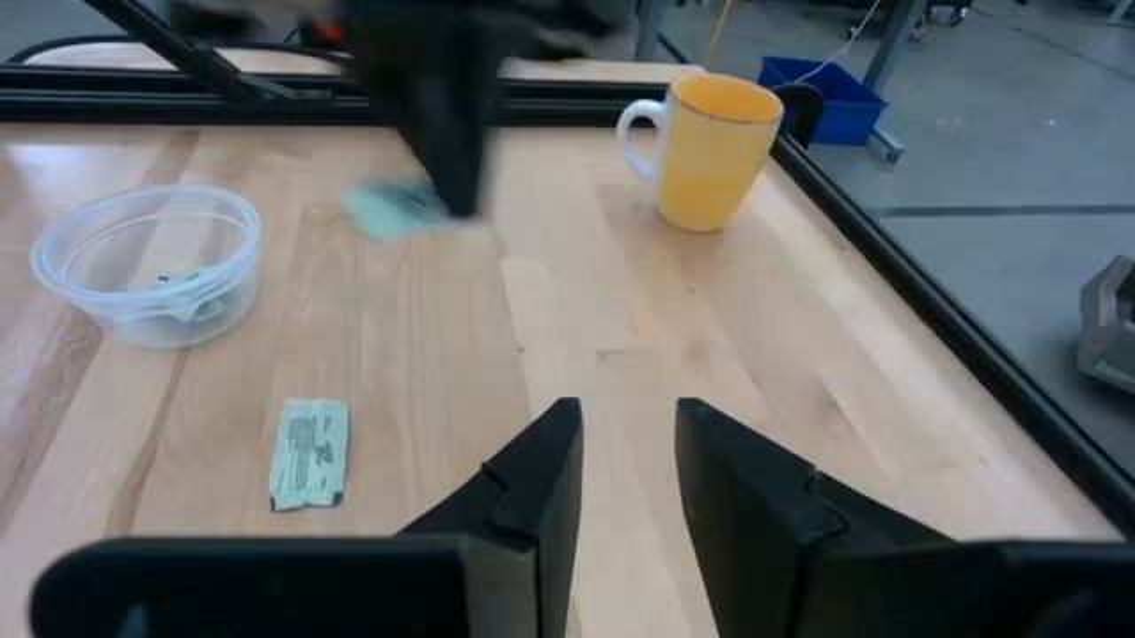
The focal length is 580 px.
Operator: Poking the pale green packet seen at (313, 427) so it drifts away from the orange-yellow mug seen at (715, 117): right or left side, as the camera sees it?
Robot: right
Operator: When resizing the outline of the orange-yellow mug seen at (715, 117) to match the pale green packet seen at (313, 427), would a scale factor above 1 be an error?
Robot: yes
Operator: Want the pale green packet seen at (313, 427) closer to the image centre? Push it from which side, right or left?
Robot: left
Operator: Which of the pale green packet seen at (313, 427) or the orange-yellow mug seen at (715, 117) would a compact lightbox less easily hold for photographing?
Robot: the orange-yellow mug
